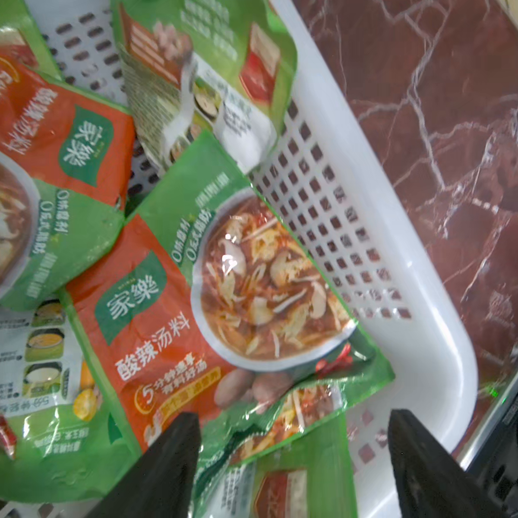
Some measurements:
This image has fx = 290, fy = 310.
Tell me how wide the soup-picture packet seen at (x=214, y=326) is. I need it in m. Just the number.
0.131
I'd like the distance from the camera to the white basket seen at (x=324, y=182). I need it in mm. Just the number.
141
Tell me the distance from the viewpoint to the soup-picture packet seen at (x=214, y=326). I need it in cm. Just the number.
16.0
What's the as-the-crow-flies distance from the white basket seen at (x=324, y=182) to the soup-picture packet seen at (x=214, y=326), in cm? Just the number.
9.3
